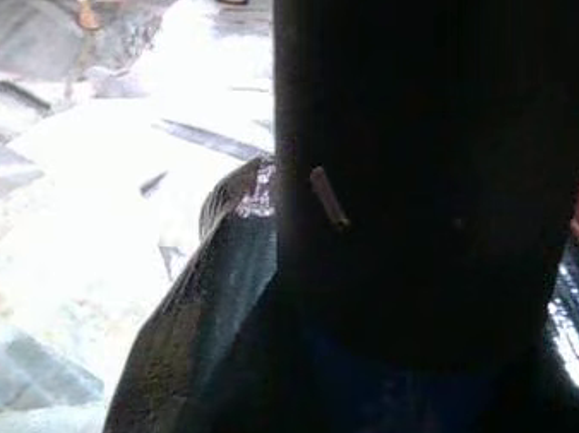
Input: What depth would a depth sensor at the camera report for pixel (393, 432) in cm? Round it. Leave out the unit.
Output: 6
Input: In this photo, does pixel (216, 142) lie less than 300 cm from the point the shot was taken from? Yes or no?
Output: yes
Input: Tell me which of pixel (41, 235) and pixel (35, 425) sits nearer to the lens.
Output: pixel (35, 425)
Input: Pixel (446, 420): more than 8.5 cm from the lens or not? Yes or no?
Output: no
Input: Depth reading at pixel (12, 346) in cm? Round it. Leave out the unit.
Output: 106
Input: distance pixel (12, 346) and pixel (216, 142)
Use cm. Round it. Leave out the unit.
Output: 68
